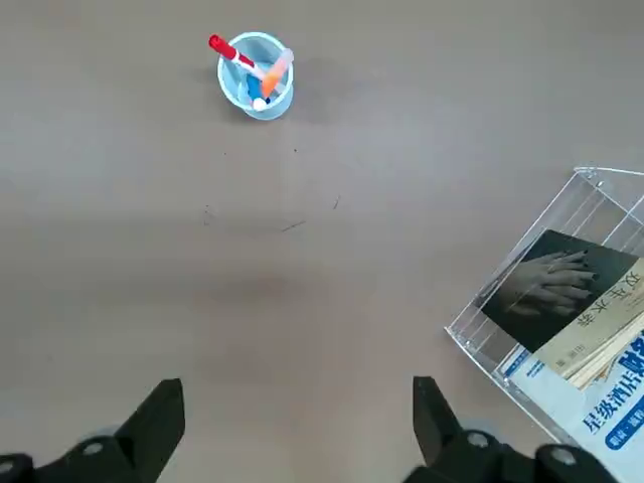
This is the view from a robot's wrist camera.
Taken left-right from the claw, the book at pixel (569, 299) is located 31 centimeters right.
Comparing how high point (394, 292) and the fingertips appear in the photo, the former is higher.
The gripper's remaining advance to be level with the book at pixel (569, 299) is 32 centimeters.
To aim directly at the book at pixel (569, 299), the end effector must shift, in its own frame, down.
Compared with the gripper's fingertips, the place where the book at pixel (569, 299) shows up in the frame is higher.
